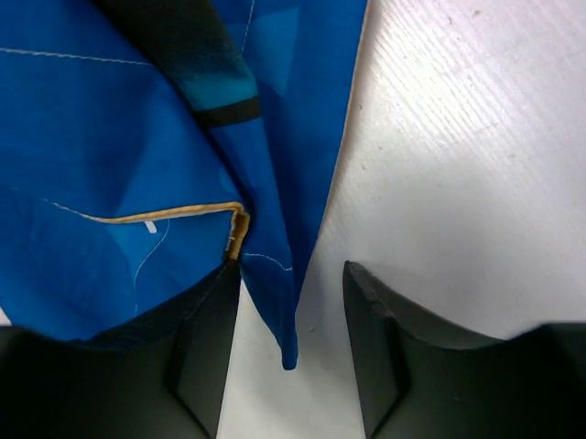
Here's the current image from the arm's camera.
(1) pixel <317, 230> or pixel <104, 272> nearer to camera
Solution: pixel <317, 230>
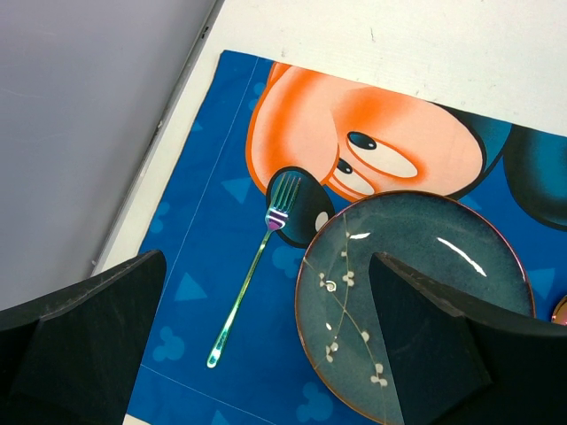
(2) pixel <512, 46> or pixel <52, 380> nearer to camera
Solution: pixel <52, 380>
